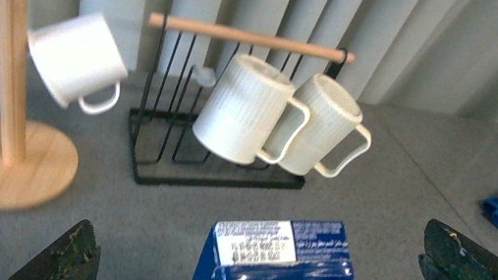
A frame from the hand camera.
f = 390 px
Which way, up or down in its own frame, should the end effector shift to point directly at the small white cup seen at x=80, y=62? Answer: Down
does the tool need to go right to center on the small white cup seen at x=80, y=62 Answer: Nope
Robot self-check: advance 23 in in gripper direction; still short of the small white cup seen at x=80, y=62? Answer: Nope
